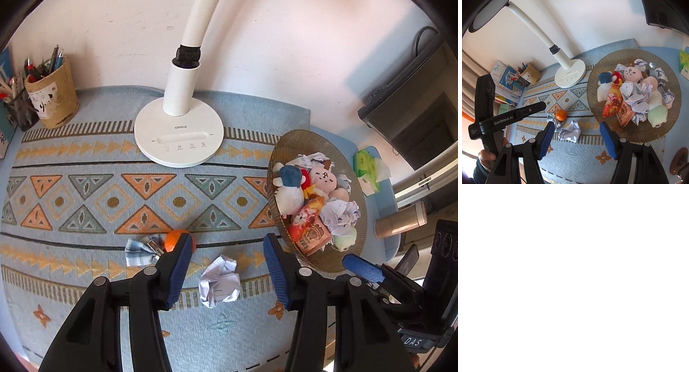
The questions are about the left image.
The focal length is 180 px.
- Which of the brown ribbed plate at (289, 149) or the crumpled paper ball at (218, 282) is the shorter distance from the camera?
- the crumpled paper ball
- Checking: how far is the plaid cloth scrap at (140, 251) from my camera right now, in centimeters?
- 19.3 cm
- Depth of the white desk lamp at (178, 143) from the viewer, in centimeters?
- 26.8 cm
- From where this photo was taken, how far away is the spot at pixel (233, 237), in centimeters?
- 25.9 cm
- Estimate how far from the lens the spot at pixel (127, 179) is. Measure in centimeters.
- 23.3 cm
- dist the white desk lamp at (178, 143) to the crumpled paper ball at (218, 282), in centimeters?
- 21.2 cm
